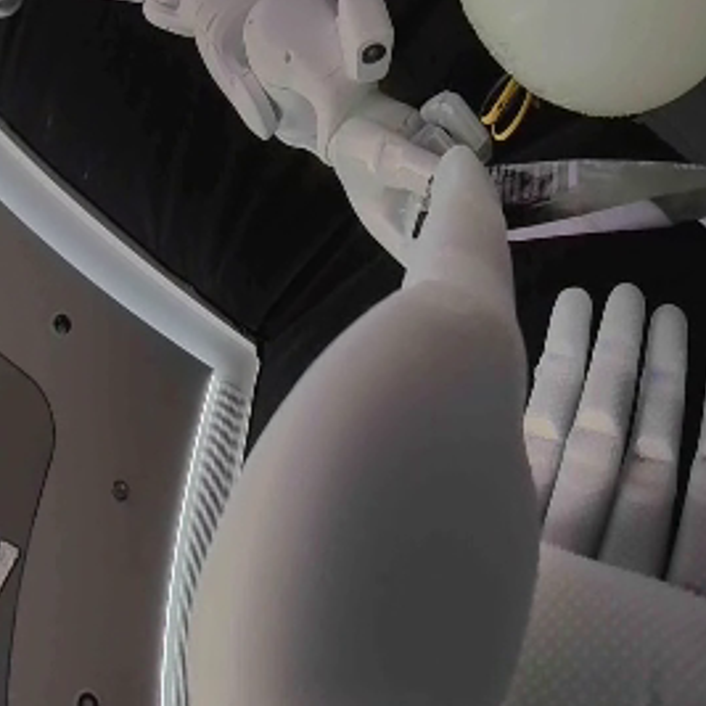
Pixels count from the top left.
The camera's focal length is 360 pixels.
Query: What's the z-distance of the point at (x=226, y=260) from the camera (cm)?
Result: 159
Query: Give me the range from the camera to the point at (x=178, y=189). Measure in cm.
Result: 137
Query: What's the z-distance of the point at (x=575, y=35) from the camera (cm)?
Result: 10
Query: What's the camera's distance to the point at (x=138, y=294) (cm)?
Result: 148
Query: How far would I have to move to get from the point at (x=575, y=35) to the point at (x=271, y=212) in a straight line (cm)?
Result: 142
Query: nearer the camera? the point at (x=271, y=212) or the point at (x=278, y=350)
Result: point at (x=271, y=212)
